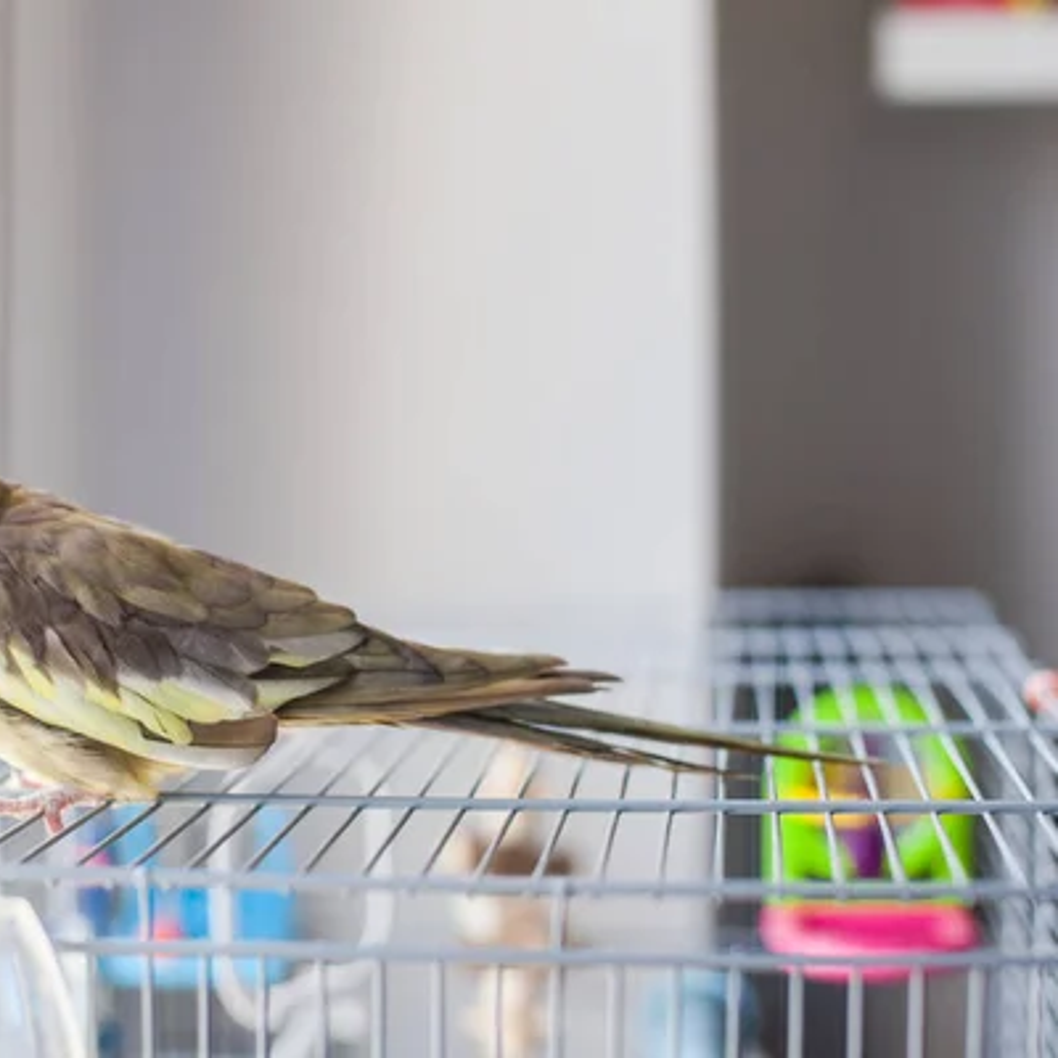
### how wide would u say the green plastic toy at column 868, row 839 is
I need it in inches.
about 3.1 inches

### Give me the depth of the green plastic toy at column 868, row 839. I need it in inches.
about 45.8 inches

